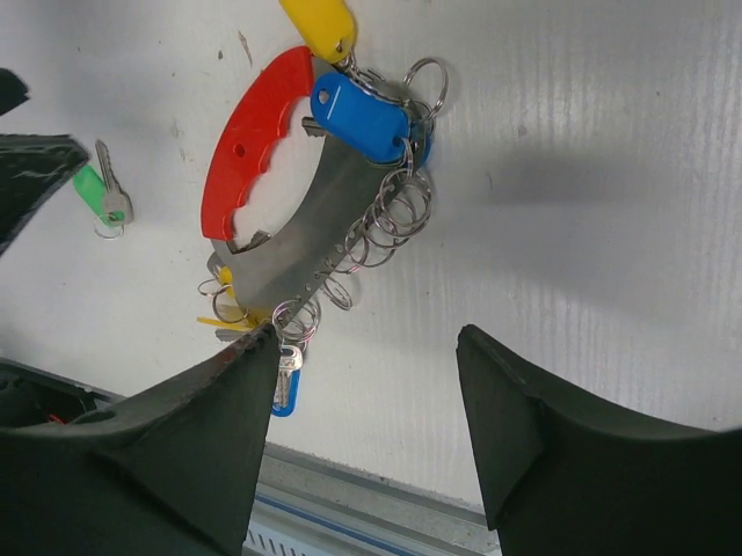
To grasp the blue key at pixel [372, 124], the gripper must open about 2.0 cm.
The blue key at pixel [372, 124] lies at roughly 17.5 cm from the camera.
